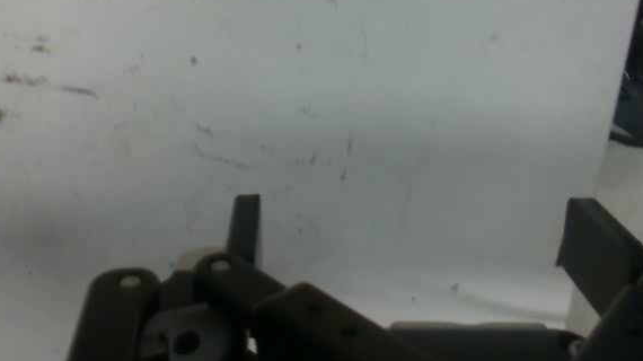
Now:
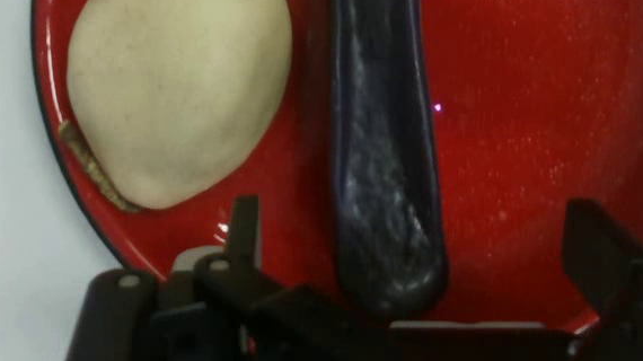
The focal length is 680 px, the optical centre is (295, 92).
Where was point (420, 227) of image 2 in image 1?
out of view
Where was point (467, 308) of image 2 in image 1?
out of view
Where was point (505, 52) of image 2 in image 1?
out of view
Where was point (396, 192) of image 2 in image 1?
out of view
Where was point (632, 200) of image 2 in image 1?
out of view
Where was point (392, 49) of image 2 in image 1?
out of view
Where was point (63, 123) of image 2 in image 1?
out of view
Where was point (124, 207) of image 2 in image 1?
out of view
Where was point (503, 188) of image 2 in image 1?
out of view
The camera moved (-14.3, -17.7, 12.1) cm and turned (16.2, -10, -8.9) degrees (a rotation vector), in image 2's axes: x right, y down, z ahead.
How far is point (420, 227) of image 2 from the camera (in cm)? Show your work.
Match in image 1: out of view, so can't triangulate
Depth ≈ 21.8 cm
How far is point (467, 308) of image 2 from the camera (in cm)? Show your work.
Match in image 1: out of view, so can't triangulate
Depth ≈ 23.4 cm
